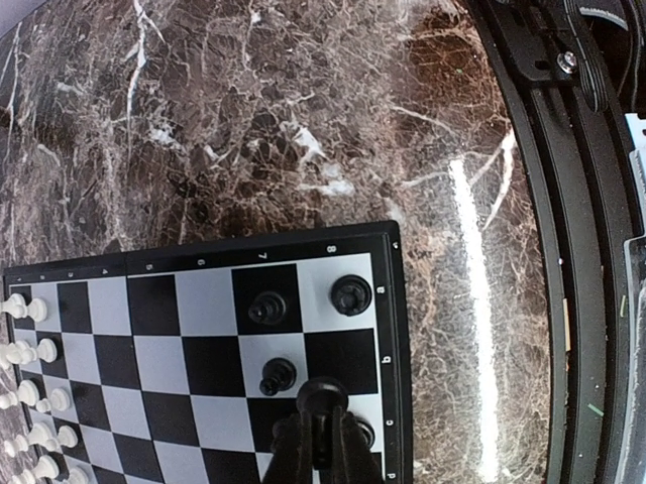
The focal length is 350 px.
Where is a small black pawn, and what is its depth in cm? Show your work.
Pixel: (279, 370)
Endpoints: (262, 377), (295, 377)
Size in pixels = 295 - 262 = 33 px
Physical size: about 1.4 cm
Depth = focal length * physical size / size in pixels = 350 * 1.4 / 33 = 14.8 cm
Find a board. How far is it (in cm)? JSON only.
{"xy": [165, 353], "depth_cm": 16.3}
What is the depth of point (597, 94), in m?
0.13
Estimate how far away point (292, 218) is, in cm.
17.3
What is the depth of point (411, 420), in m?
0.14
